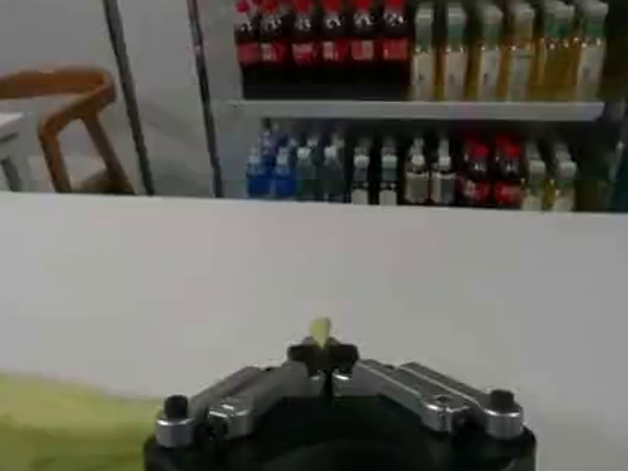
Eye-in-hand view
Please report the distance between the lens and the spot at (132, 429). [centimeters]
29.6
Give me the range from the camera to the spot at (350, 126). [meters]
1.470
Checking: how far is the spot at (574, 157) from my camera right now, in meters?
1.261
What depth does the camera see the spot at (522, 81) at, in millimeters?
1137
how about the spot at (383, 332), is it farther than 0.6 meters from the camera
no
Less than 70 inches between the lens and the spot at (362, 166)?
yes
